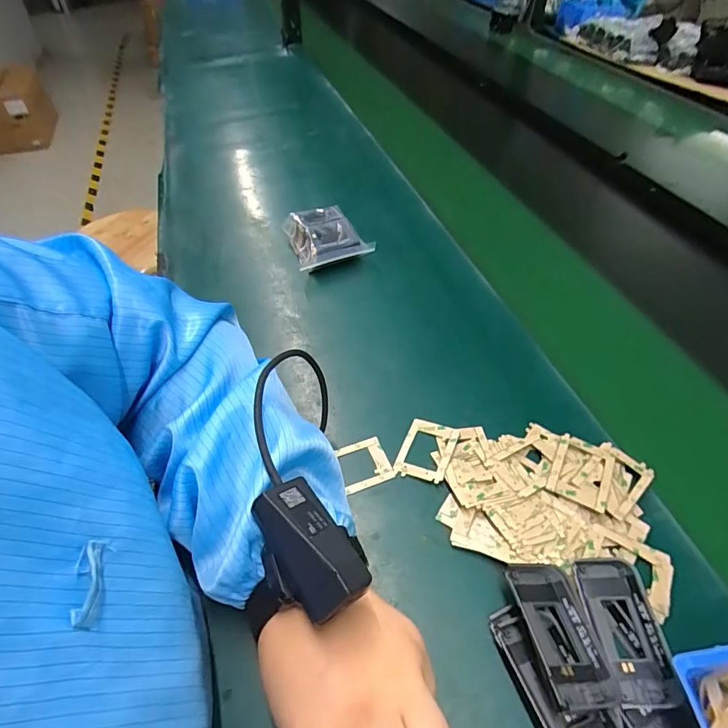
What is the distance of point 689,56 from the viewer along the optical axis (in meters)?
0.883

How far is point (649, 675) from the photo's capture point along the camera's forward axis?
0.837 feet

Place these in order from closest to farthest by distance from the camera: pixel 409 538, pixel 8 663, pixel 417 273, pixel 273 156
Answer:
pixel 8 663 → pixel 409 538 → pixel 417 273 → pixel 273 156

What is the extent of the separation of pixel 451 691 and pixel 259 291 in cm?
40.6

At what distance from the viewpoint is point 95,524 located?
198mm

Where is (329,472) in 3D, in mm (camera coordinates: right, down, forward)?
(-25, 76, 313)

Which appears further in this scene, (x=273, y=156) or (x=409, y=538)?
(x=273, y=156)

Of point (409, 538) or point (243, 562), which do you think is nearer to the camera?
point (243, 562)

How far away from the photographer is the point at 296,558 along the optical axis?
22.5cm

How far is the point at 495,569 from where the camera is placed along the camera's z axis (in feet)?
0.980

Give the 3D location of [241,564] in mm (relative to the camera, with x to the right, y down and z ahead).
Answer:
(-67, 109, 243)

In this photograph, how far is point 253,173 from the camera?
0.721 meters

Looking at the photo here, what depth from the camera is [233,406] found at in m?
0.287

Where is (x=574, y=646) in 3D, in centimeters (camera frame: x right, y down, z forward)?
(11.8, 15.9, 25.6)

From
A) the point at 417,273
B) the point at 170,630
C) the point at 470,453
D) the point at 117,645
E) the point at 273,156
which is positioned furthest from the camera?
the point at 273,156

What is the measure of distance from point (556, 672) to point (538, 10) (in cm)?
133.4

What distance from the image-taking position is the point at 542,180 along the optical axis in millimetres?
899

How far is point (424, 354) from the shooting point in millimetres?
431

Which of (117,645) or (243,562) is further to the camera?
(243,562)

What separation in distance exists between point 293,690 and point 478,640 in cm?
12.8

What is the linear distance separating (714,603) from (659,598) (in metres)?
0.035

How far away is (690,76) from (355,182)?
0.716m

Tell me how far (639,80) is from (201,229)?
934mm
